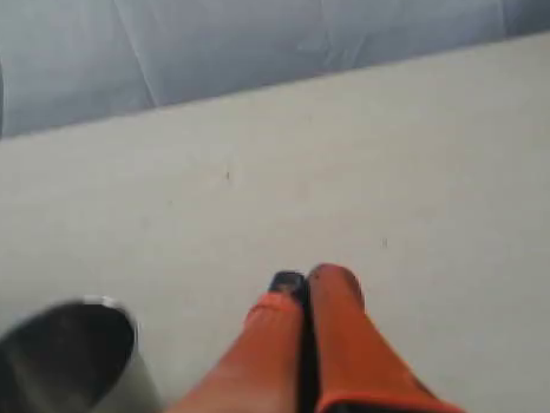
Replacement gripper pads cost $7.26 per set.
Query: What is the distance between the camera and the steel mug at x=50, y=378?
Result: 33 cm
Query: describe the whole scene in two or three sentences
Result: Orange gripper fingers with a dark gap between them reach in from the bottom over a pale, wood-like tabletop with a few small dark marks. A shiny metallic cup-like container with a dark interior is partly in view at the lower left. Grey creased fabric or sheeting runs along the back, and the image is a bit blurry.
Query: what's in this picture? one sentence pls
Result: A wrist or gripper camera view of orange gripper fingers over a pale wooden surface, with a metallic cup-like container at the lower left.
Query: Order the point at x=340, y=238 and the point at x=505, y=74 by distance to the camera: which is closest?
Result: The point at x=340, y=238
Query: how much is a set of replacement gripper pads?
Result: $7.26 per set
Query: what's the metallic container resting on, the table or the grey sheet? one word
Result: Table
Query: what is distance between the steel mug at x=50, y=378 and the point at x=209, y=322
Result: 10 cm
